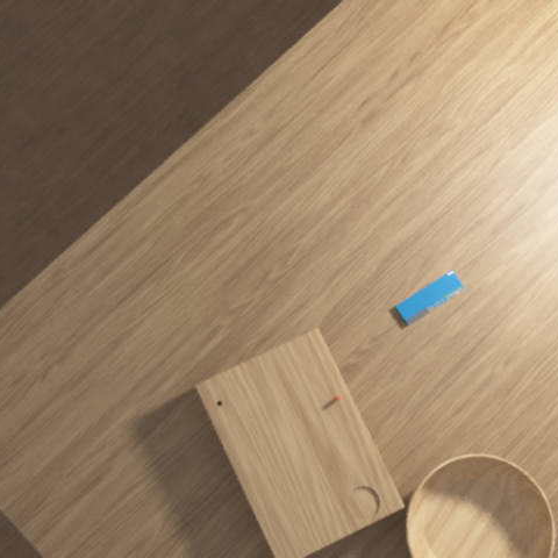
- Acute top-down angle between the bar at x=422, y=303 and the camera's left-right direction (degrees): 33
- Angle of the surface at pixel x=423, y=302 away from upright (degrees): 90
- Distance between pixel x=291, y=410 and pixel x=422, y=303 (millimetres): 208
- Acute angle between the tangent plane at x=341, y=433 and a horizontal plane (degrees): 0
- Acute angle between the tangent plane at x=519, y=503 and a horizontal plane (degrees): 36
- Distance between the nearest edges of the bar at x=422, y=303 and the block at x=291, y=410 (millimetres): 101
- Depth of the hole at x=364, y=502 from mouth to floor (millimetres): 3
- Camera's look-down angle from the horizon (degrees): 79
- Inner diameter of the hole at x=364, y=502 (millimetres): 36
